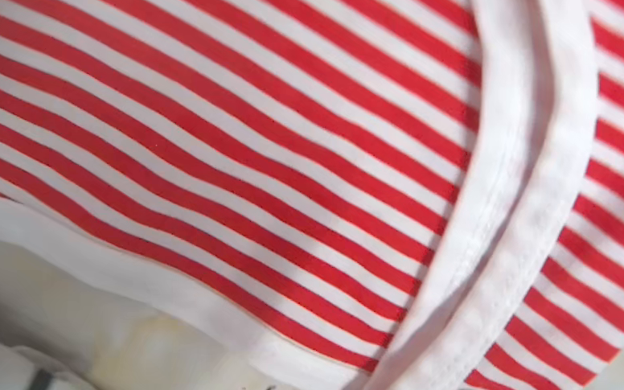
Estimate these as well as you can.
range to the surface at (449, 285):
15.0 centimeters
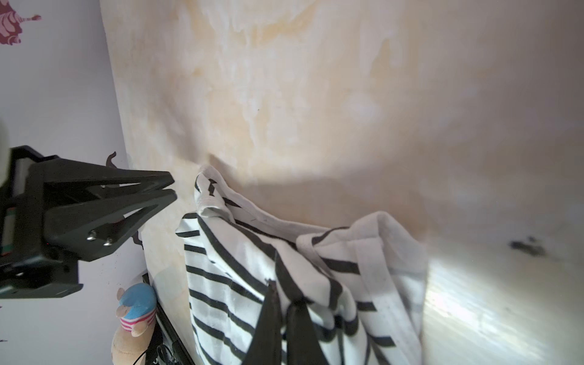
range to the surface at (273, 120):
13.8 centimeters
